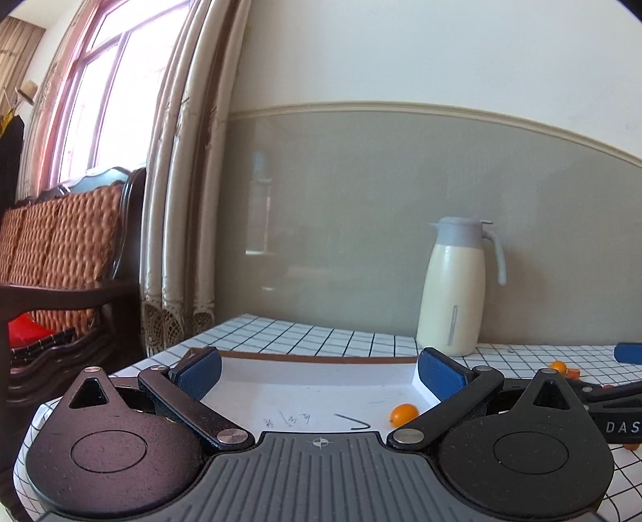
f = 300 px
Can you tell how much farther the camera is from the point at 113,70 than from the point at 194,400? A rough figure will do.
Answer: 94 centimeters, approximately.
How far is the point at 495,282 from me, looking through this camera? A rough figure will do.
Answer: Approximately 64 centimeters.
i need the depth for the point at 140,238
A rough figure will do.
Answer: Approximately 74 centimeters.
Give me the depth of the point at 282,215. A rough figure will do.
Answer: It's roughly 76 centimeters from the lens.
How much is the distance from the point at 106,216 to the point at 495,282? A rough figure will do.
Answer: 109 centimeters or so.
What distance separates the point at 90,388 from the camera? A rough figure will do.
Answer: Maybe 7 centimeters.
